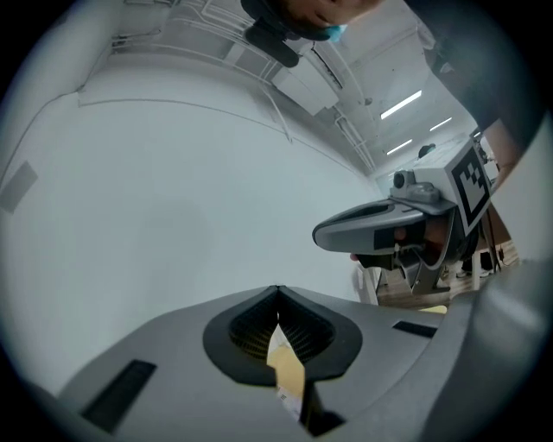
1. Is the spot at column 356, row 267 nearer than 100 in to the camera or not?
yes
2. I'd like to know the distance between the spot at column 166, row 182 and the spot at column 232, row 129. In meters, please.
My estimate is 0.579 m.
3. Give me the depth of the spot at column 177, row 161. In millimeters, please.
The spot at column 177, row 161 sits about 453 mm away.
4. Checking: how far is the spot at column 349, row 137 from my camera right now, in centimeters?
I'd estimate 235.7 cm.
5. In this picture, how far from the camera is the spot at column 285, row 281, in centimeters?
It's roughly 58.9 cm from the lens.
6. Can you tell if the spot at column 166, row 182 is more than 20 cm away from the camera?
yes
